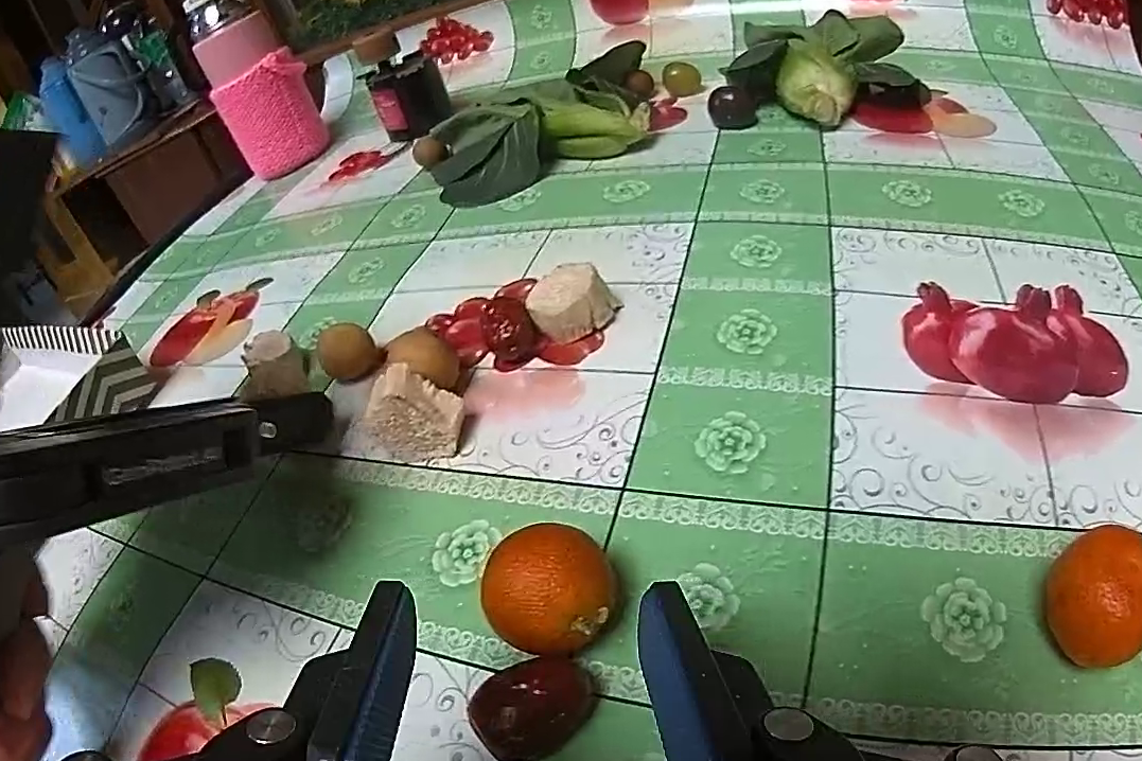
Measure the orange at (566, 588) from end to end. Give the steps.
Actual size ≈ 3.1 cm
Edge pixels: (480, 588), (616, 588)
Size in pixels = 616 - 480 = 136 px
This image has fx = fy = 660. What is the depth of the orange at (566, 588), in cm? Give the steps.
Depth = focal length × actual size / size in pixels = 660 × 3.1 / 136 = 15.0 cm
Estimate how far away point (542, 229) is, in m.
0.301
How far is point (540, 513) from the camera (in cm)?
18.9
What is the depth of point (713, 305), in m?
0.227
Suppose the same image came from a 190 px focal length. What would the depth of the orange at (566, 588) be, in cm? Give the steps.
Depth = focal length × actual size / size in pixels = 190 × 3.1 / 136 = 4.3 cm
